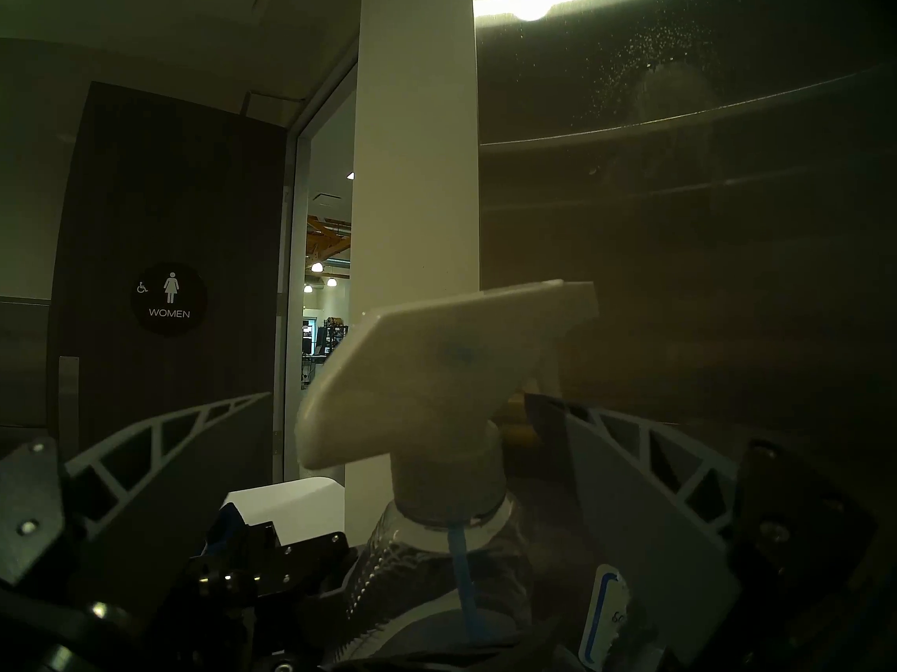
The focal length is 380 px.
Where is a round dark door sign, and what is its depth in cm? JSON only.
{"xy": [169, 289], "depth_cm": 150.0}
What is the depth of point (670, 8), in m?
0.135
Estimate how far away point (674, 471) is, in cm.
6.3
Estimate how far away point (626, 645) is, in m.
0.130
